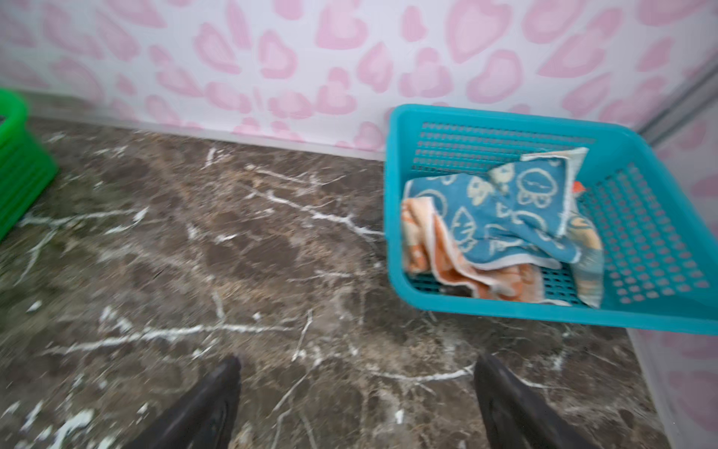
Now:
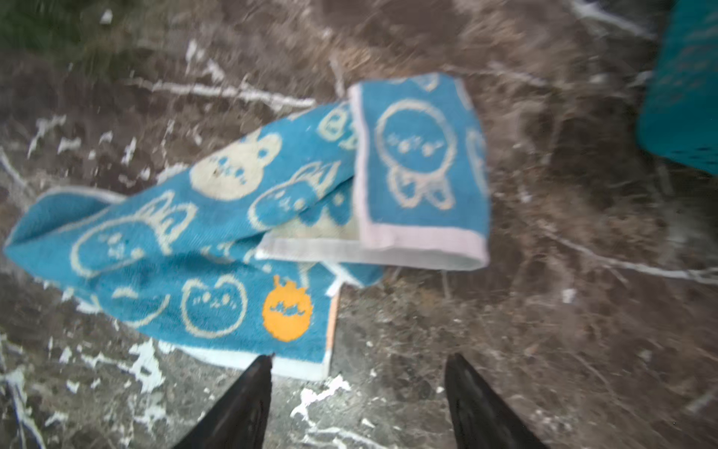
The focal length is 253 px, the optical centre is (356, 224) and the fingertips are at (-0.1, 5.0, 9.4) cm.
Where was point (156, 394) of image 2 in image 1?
out of view
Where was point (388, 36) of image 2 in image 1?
[251, 270]
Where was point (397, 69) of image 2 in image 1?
[259, 289]
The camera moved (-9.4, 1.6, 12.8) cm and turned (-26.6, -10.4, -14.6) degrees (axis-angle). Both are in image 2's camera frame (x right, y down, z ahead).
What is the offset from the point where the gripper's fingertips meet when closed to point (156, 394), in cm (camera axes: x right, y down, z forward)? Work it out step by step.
In image 1: out of view, so can't triangulate
Depth ~ 20.3 cm
Right of the camera ~ -16.2 cm
Down from the camera ~ 12.9 cm
Offset = (right, down, depth) - fingertips = (-16.2, 12.9, 20.3) - (-0.1, 5.0, 9.4) = (-16.1, 7.9, 10.9) cm
If I closed now, would that point be between the fingertips? no
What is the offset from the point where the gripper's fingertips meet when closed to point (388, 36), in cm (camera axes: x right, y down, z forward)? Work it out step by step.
In image 1: (251, 270)
Lens distortion: small, but non-square pixels can throw off triangulation
Depth ~ 21.0 cm
Right of the camera ~ 2.7 cm
Down from the camera ~ -14.6 cm
Offset = (right, down, depth) - fingertips = (2.7, -14.6, 21.0) - (-0.1, 5.0, 9.4) = (2.8, -19.6, 11.6) cm
If I closed now, would that point be between the fingertips? no
